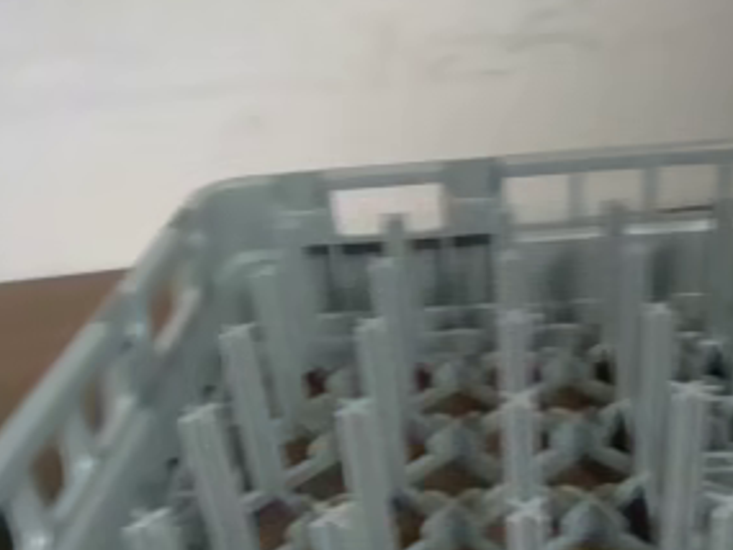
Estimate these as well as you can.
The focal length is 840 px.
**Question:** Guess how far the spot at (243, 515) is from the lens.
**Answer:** roughly 303 mm

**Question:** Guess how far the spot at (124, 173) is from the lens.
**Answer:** roughly 623 mm

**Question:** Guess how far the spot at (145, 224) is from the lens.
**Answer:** roughly 640 mm

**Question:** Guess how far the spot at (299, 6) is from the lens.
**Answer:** roughly 577 mm

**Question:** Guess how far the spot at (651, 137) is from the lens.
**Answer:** roughly 614 mm

